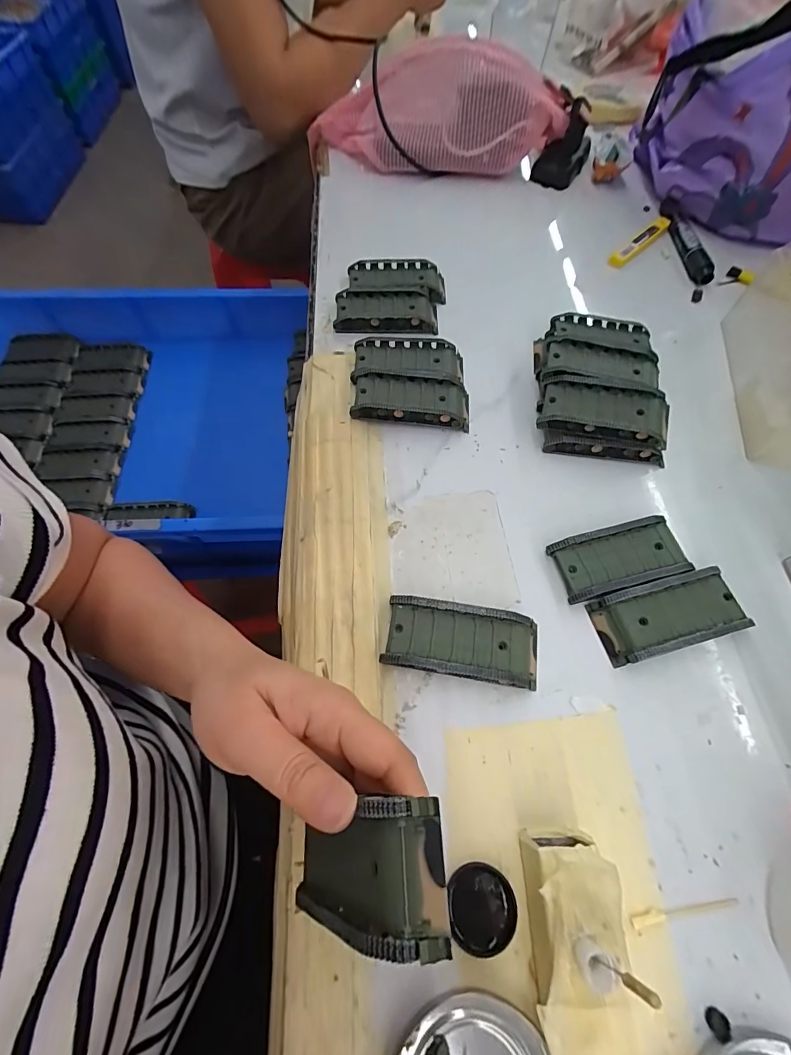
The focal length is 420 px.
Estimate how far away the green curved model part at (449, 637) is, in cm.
26.8
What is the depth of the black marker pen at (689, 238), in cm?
47.0
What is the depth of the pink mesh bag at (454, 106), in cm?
50.5
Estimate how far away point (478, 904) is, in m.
0.212
